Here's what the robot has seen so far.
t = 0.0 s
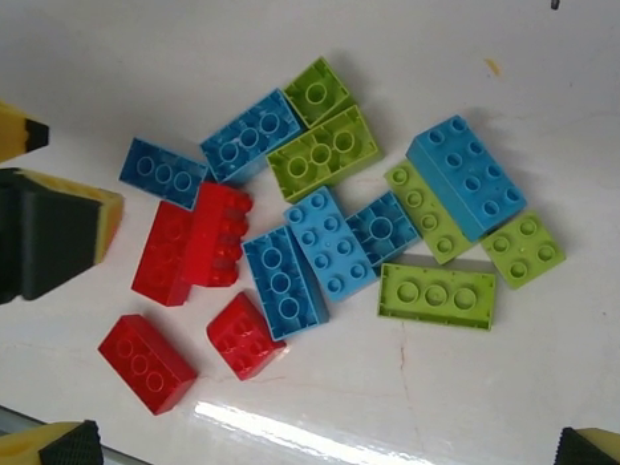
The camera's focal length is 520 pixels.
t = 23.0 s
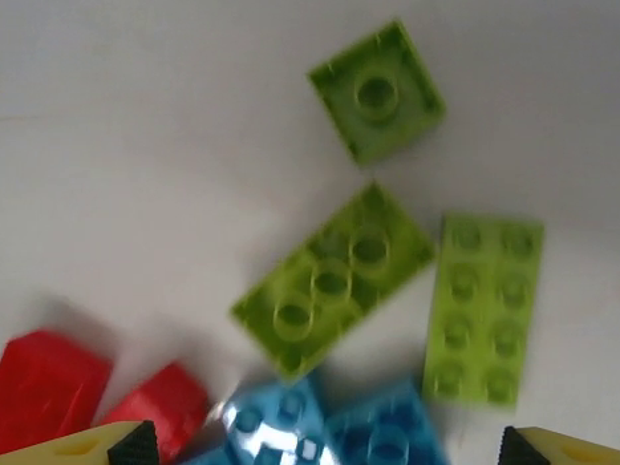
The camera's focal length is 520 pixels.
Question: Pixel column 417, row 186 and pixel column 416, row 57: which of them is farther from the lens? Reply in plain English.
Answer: Between pixel column 417, row 186 and pixel column 416, row 57, the more distant from the lens is pixel column 417, row 186.

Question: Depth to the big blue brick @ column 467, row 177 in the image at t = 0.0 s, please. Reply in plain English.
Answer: In camera coordinates, the big blue brick @ column 467, row 177 in the image at t = 0.0 s has a depth of 0.271 metres.

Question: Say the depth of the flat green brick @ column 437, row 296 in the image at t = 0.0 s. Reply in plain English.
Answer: From where the picture was taken, the flat green brick @ column 437, row 296 in the image at t = 0.0 s is about 0.293 metres away.

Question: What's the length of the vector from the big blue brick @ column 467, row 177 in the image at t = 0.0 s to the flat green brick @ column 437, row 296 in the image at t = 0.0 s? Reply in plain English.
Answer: Measured in 3D, the distance from the big blue brick @ column 467, row 177 in the image at t = 0.0 s to the flat green brick @ column 437, row 296 in the image at t = 0.0 s is 0.069 metres.

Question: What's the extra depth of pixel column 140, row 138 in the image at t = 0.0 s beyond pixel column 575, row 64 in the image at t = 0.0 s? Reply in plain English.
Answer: The offset in depth of pixel column 140, row 138 in the image at t = 0.0 s relative to pixel column 575, row 64 in the image at t = 0.0 s is 0.065 metres.

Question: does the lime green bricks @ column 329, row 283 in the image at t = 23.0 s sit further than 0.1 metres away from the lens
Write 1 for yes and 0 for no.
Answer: 1

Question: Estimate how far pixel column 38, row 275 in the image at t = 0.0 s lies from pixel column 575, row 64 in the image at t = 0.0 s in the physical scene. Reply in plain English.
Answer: The straight-line distance between pixel column 575, row 64 in the image at t = 0.0 s and pixel column 38, row 275 in the image at t = 0.0 s is 0.299 metres.

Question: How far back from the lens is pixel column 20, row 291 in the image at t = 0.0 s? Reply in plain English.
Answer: Pixel column 20, row 291 in the image at t = 0.0 s appears at a camera distance of 0.248 metres.

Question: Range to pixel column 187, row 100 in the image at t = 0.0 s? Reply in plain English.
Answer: Pixel column 187, row 100 in the image at t = 0.0 s is at a depth of 0.374 metres.

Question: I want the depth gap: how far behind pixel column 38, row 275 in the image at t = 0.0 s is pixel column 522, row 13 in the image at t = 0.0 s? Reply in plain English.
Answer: Subtracting the depth of pixel column 38, row 275 in the image at t = 0.0 s from that of pixel column 522, row 13 in the image at t = 0.0 s gives 0.054 metres.

